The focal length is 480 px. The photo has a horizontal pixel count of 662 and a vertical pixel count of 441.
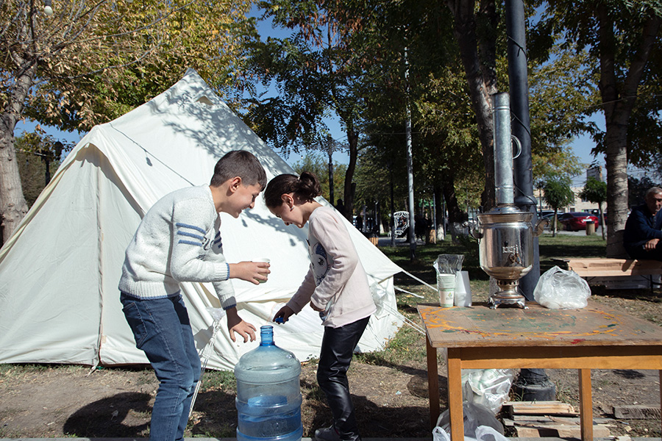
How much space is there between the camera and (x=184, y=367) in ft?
7.77

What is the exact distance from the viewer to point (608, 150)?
8883 mm

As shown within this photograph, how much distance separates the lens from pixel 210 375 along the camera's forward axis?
14.4 ft

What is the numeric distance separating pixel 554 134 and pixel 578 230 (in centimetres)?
2375

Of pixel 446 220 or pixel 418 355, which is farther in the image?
pixel 446 220

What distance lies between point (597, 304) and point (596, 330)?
814 millimetres

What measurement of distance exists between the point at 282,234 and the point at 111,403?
2404mm

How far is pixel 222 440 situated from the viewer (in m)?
3.01

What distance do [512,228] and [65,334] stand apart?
432 cm

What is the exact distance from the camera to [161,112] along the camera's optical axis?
5.88m

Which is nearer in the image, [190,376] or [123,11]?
[190,376]

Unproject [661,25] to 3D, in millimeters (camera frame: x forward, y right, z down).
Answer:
(8828, 6111, -3610)

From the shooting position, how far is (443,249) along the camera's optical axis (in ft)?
61.6

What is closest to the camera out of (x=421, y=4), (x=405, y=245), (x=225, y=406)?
(x=225, y=406)

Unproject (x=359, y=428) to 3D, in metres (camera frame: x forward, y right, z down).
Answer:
(3.28, 0.19, 1.43)

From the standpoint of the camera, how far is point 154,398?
3871 mm

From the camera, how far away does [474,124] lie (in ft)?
52.7

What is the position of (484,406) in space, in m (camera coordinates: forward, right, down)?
(2.92, 0.94, 1.14)

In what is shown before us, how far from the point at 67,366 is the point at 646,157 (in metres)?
13.9

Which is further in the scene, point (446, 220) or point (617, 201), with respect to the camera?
point (446, 220)

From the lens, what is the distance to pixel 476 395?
3.31 m

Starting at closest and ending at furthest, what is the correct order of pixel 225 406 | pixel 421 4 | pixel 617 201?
pixel 225 406, pixel 421 4, pixel 617 201

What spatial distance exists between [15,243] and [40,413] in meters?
2.07
